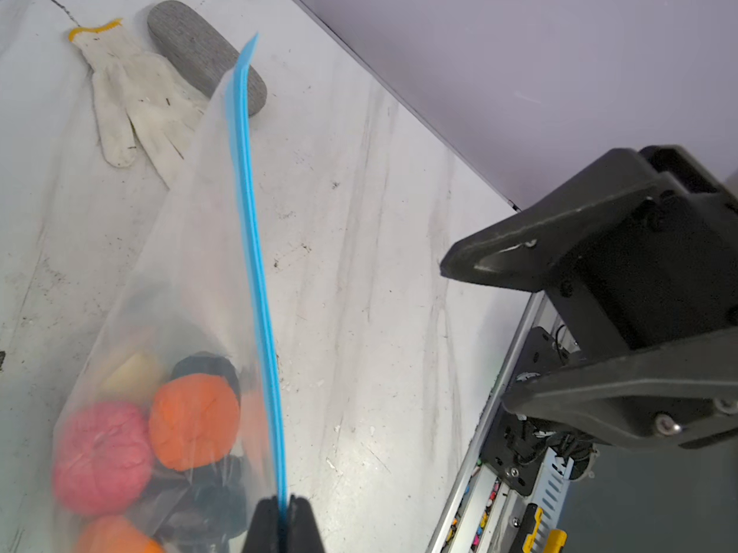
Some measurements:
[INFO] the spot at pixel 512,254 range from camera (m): 0.182
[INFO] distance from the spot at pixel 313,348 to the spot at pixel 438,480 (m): 0.191
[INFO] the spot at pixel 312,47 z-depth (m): 0.579
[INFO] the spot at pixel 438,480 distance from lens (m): 0.449
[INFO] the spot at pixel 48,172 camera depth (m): 0.346
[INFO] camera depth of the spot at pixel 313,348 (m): 0.427
